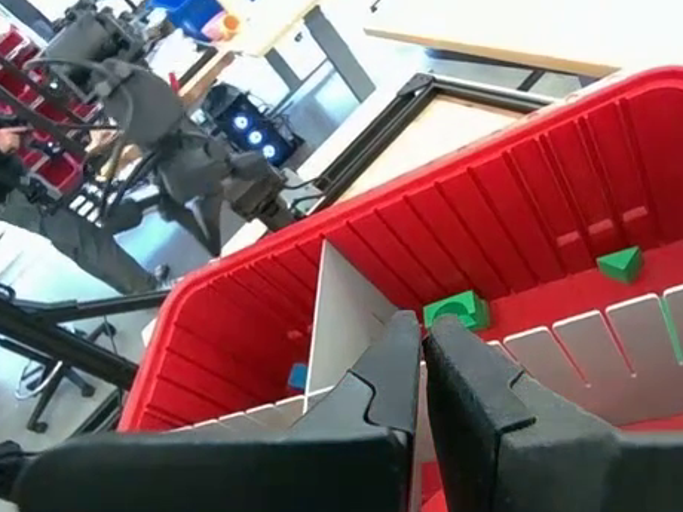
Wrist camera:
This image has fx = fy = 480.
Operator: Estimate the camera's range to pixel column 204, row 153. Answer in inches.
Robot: It's roughly 20.2 in from the lens.
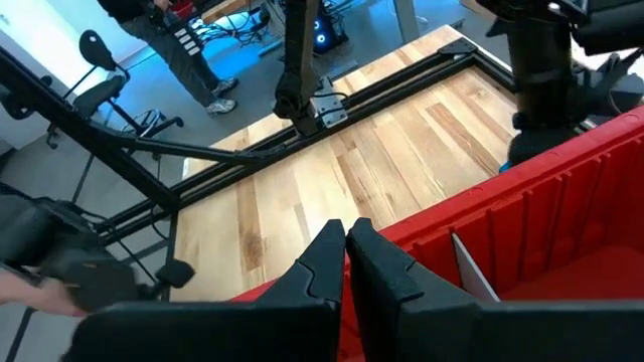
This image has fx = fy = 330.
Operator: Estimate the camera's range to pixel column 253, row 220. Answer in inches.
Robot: It's roughly 25.2 in from the lens.
